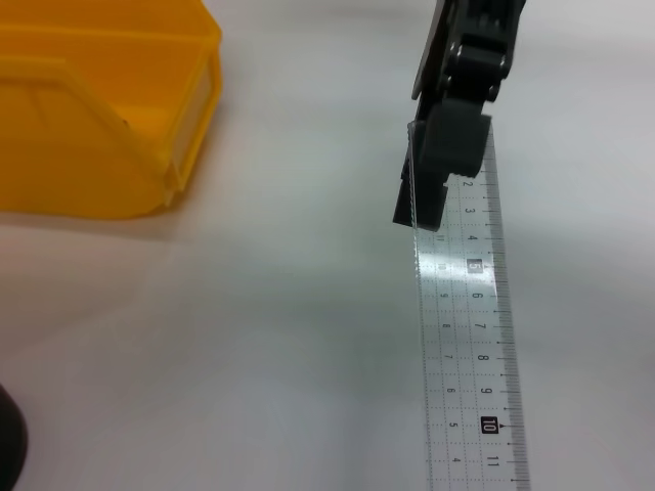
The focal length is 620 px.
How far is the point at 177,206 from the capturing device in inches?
15.52

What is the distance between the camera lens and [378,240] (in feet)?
1.230

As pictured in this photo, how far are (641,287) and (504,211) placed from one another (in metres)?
0.088

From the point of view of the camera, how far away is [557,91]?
477 millimetres

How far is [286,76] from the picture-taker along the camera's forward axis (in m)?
0.490

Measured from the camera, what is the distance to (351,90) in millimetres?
478

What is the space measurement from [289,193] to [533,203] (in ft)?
0.510

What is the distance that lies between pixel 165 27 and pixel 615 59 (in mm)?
351

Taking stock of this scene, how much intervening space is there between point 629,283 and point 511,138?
0.135 meters

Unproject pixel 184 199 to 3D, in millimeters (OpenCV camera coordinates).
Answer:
(-87, -31, 398)

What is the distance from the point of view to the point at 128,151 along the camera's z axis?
0.326 meters

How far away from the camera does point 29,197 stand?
0.372m

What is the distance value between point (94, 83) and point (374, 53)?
0.715ft

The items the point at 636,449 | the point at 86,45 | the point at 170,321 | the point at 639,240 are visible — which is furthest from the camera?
the point at 86,45

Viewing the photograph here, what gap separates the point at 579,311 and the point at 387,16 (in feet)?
1.073

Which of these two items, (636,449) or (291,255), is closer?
(636,449)

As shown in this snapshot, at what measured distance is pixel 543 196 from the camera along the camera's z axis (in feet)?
1.314

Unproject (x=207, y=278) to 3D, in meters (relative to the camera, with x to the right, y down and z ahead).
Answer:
(-0.065, 0.017, 0.355)

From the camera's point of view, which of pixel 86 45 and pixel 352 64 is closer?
pixel 86 45

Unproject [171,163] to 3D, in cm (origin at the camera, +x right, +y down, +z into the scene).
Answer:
(-8.0, -4.6, 33.7)

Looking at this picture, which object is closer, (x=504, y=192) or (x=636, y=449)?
(x=636, y=449)

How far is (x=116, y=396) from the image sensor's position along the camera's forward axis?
1.006 ft

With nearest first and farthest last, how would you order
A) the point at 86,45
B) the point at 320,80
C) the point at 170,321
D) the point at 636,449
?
the point at 636,449
the point at 170,321
the point at 86,45
the point at 320,80
